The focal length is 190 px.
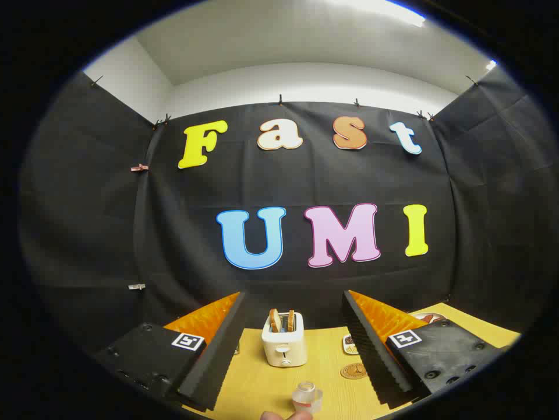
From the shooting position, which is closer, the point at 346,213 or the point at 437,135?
the point at 346,213

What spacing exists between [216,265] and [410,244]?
0.95 meters

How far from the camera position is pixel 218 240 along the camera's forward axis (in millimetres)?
808

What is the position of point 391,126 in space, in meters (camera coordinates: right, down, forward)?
(0.717, -0.647, 0.983)

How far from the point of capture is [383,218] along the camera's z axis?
0.82 m

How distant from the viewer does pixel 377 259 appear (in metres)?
0.78

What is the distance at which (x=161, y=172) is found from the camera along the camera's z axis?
89.1cm

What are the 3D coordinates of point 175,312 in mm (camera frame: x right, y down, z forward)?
(-545, 580, 723)

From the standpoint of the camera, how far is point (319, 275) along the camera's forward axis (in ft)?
2.52

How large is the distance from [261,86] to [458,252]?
184.5 cm

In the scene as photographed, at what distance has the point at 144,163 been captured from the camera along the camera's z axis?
89.6cm

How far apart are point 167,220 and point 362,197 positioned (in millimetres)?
959

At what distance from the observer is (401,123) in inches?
39.44

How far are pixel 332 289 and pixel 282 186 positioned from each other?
577mm

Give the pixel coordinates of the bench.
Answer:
(326, 365)

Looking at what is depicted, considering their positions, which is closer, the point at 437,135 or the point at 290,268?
the point at 290,268

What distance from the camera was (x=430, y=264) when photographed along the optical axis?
76.3cm
